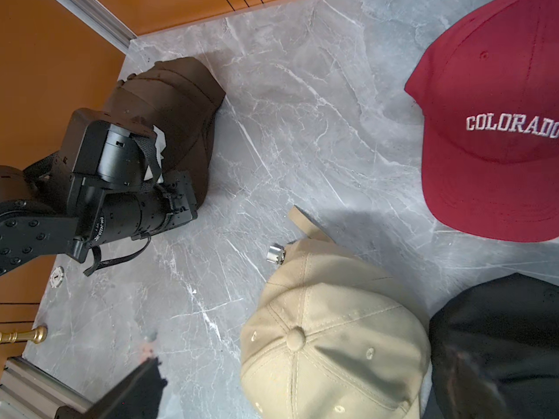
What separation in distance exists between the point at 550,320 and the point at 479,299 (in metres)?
0.052

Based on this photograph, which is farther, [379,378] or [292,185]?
[292,185]

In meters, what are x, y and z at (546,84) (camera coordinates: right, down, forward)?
(0.228, -0.099, 0.230)

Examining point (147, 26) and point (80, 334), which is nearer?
point (80, 334)

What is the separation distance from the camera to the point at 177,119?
1.613 feet

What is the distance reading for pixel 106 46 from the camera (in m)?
0.778

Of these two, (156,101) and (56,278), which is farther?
(56,278)

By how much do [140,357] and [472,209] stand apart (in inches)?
20.40

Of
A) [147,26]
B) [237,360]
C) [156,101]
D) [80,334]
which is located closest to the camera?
[237,360]

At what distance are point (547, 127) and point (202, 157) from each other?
46.7 centimetres

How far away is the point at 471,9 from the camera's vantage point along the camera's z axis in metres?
0.378

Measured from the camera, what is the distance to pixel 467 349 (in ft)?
0.717

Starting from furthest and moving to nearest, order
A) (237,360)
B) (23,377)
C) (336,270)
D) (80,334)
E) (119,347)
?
(23,377), (80,334), (119,347), (237,360), (336,270)

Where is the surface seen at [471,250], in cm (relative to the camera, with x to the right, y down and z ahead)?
(21.3, 4.2, 31.0)

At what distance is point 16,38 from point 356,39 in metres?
0.668

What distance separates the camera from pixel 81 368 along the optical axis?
1.828ft

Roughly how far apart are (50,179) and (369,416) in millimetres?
351

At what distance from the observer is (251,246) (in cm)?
45.0

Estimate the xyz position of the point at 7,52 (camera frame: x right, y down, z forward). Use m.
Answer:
(-0.525, -0.286, 0.625)

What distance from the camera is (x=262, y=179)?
472 mm

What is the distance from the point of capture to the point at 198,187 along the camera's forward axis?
1.675 feet

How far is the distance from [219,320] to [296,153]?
25.8 centimetres

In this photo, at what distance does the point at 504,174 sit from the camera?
283mm
